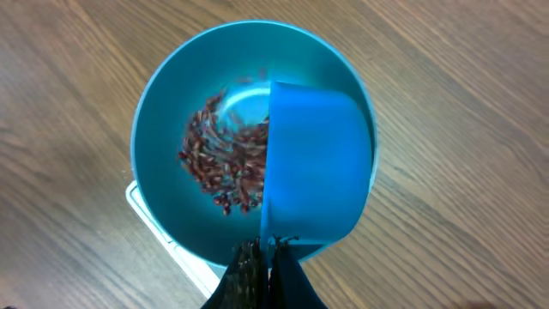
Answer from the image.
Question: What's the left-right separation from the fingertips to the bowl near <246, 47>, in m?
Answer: left 0.020 m

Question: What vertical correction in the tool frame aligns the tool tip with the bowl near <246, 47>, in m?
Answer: up 0.057 m

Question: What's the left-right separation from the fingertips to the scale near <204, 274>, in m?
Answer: left 0.067 m

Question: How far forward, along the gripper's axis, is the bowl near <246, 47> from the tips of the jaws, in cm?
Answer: 15.1 cm

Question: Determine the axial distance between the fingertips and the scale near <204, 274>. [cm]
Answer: 12.6 cm

